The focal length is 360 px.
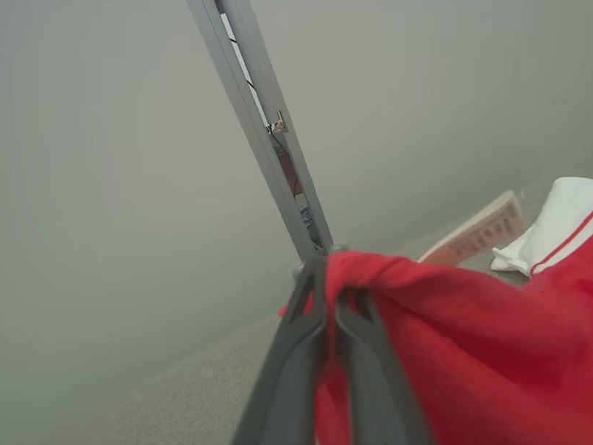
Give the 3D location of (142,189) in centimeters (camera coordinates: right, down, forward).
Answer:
(-21.4, -4.6, 52.9)

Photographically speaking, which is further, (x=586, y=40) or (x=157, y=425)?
(x=586, y=40)

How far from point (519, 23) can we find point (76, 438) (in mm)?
811

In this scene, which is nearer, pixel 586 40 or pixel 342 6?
pixel 342 6

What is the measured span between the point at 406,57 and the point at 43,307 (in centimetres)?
66.3

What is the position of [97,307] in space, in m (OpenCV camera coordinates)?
(-0.300, 0.130, 0.578)

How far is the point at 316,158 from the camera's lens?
1.913ft

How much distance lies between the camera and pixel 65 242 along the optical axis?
0.529 metres

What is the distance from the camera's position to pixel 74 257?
541 millimetres

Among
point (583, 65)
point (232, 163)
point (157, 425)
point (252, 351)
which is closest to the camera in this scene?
point (157, 425)

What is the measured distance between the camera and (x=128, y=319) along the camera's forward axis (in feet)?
1.971

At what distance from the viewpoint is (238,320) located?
65.6 cm

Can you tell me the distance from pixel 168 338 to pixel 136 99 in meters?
0.384

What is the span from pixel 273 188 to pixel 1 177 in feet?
1.146

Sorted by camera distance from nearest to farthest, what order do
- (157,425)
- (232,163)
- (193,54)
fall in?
(157,425) < (193,54) < (232,163)

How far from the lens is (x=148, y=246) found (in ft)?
1.846

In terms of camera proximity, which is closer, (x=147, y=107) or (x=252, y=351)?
(x=252, y=351)

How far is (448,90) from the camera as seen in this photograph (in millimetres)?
587

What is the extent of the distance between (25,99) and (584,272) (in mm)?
594

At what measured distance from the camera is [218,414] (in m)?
0.284

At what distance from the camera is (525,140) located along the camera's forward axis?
0.667m

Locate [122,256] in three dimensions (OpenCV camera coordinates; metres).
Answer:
(-0.254, 0.050, 0.557)

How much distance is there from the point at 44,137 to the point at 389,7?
0.498 metres
